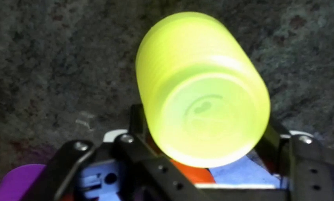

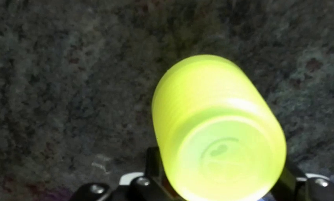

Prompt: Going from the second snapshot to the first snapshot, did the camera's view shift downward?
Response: Yes.

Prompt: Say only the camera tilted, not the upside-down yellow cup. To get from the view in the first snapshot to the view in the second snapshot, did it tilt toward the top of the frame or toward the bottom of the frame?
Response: Toward the top of the frame.

